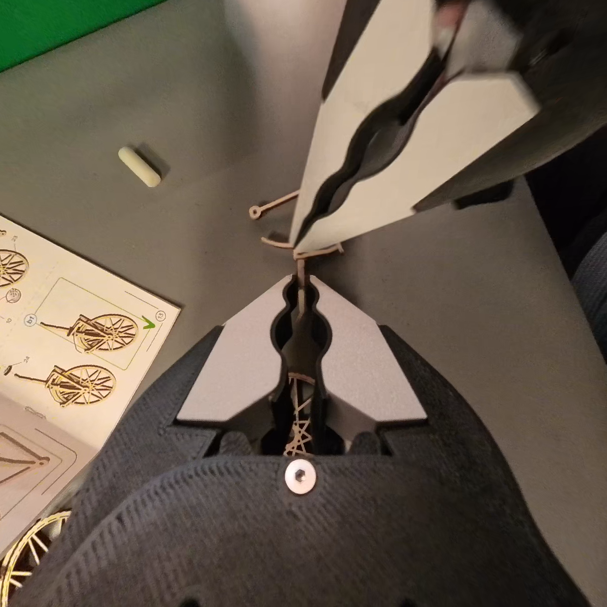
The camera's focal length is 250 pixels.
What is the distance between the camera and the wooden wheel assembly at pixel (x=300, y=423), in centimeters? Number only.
14.2
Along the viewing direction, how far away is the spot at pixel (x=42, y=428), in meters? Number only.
0.140
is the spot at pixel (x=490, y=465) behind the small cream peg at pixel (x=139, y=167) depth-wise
no
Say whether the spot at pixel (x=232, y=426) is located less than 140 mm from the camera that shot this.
yes
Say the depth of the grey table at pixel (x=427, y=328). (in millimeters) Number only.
151
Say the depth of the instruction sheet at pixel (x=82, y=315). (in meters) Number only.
0.152
